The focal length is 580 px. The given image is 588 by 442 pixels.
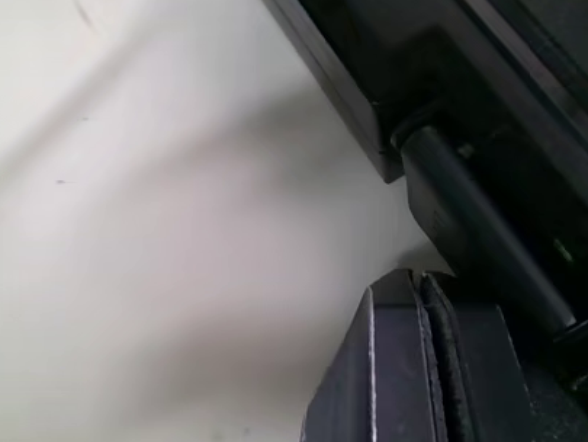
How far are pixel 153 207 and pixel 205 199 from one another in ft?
0.035

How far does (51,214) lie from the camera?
0.405ft

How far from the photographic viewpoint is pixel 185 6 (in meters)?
0.139

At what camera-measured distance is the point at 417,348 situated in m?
0.068

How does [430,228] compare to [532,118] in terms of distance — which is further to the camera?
[430,228]

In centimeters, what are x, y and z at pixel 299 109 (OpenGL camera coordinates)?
(0.1, 2.3, -11.9)

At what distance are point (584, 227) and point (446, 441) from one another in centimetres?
3.0

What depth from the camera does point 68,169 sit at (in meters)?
0.130

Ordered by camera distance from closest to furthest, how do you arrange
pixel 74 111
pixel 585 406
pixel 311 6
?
pixel 585 406
pixel 311 6
pixel 74 111

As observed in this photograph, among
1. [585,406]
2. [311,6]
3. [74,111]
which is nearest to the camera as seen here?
[585,406]

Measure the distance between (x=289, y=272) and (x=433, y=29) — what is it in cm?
4.9

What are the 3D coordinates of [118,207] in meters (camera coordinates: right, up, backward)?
(-0.036, 0.003, -0.120)

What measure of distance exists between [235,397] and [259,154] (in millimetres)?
48

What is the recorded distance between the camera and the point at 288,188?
0.371 feet

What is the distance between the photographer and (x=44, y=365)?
0.107 m

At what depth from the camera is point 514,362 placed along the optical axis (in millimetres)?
66

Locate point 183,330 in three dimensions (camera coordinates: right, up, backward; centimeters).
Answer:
(-1.9, -1.9, -10.2)

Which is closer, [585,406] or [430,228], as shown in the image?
[585,406]

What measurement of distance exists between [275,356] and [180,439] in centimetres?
2.1

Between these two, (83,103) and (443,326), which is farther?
(83,103)

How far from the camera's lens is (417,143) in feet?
0.273

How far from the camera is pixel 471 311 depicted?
74mm

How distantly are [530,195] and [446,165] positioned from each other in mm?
13
